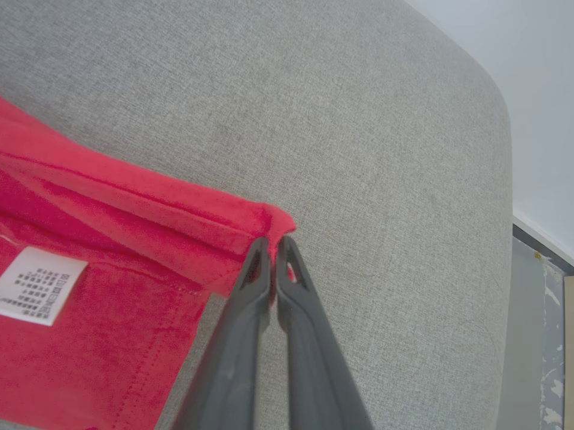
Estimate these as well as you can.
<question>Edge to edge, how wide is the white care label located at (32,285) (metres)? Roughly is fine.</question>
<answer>About 0.03m.</answer>
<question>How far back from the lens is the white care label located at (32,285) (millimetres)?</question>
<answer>113mm.</answer>
